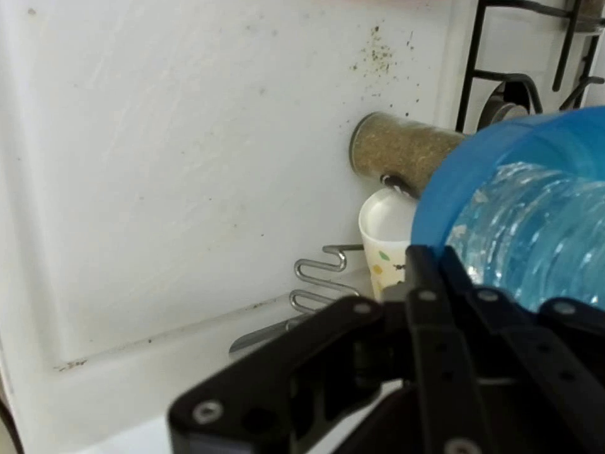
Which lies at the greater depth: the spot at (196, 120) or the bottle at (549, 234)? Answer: The spot at (196, 120).
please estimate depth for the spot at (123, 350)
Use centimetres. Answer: About 24.2 centimetres.
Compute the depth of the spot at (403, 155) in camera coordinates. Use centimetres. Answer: About 24.6 centimetres.
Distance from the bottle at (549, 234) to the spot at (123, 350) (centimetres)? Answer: About 20.5 centimetres.
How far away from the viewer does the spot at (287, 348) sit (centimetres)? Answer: About 10.4 centimetres.
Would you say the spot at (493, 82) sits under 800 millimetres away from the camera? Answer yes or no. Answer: Yes.
